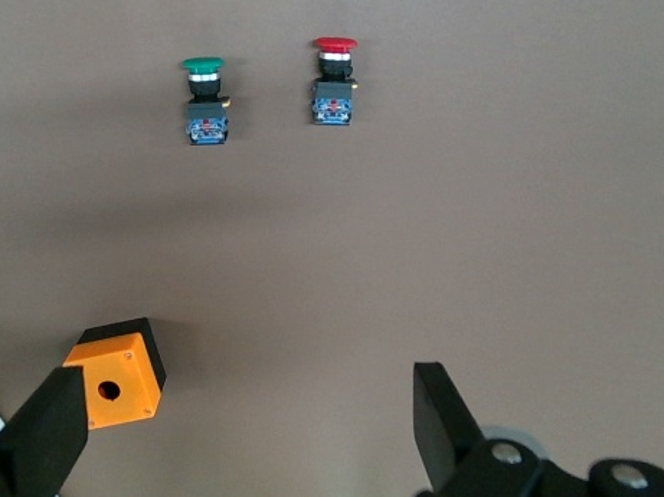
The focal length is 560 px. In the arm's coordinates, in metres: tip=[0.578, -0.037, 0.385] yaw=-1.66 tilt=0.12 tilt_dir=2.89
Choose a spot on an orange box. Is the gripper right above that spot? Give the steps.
Orange box: pixel (120, 373)
Spot straight below the gripper: (279, 139)
Offset right in the image ≈ -0.157 m
Offset up in the image ≈ -0.219 m
Image right, in the arm's axes = (cos(yaw), sin(yaw)) = (cos(-1.66), sin(-1.66)) = (-0.089, -0.996)
Image up, in the arm's axes = (-sin(yaw), cos(yaw)) = (0.996, -0.089)
Move = offset right × image right + offset up × image up = -0.157 × (-0.089, -0.996) + (-0.219) × (0.996, -0.089) = (-0.204, 0.176) m
Target = tip + move = (0.578, -0.037) + (-0.204, 0.176) = (0.374, 0.139) m
Distance to move = √((-0.204)² + 0.176²) = 0.269 m
Lined up (within 0.02 m)? 0.269 ≥ 0.02, so no
